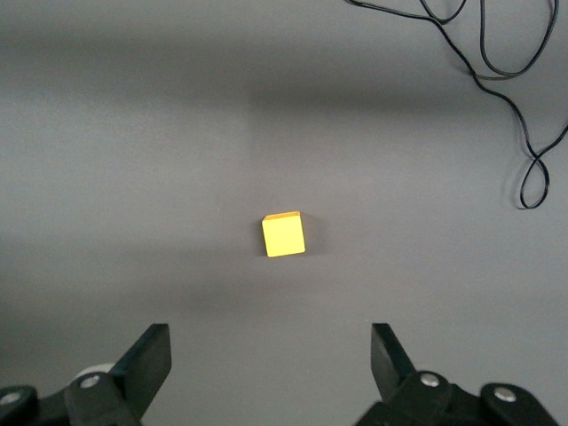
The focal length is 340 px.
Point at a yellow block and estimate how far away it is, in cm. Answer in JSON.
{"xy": [282, 226], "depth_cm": 44.8}
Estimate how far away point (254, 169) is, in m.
0.491
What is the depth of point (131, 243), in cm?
50.9
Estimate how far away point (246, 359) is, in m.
0.529
